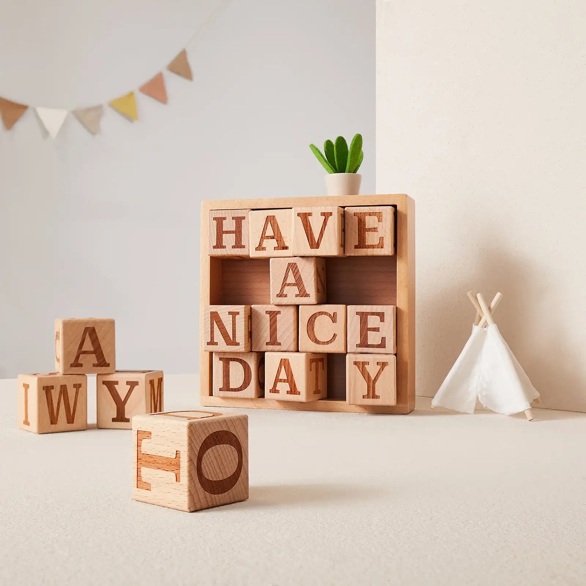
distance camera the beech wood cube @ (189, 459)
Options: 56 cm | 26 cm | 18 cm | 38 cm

56 cm

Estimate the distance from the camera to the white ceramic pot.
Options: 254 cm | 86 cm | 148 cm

86 cm

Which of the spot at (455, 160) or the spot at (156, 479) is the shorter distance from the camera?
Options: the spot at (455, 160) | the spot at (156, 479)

the spot at (156, 479)

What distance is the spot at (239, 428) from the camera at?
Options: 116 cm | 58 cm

58 cm

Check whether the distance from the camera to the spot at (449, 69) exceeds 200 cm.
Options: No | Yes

No

